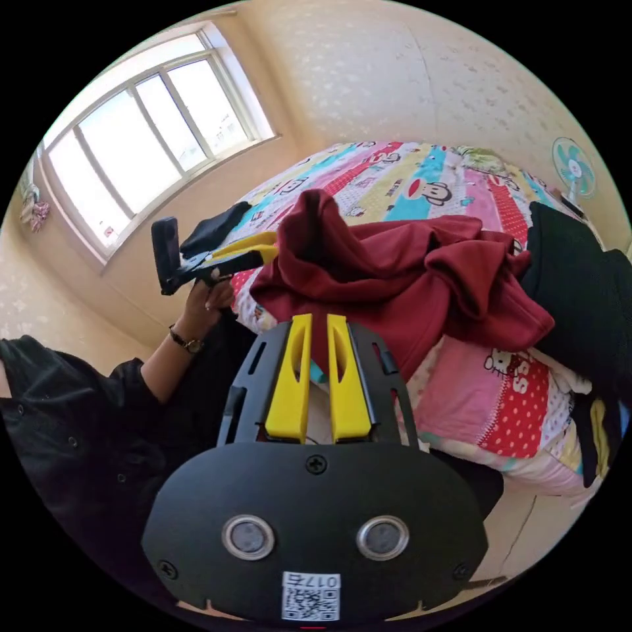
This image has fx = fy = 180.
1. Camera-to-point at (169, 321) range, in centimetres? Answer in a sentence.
Seen from the camera, the point at (169, 321) lies at a depth of 149.7 centimetres.
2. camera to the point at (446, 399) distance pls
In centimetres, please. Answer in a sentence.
Measured from the camera, the point at (446, 399) is 24.2 centimetres away.
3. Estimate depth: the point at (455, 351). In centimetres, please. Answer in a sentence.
Looking through the camera, the point at (455, 351) is about 26.6 centimetres away.
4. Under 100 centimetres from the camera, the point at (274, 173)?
no
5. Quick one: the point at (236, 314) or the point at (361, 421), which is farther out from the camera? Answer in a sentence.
Between the point at (361, 421) and the point at (236, 314), the greater distance from the camera belongs to the point at (236, 314).
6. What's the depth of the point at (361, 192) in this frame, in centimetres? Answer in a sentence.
The depth of the point at (361, 192) is 65.1 centimetres.
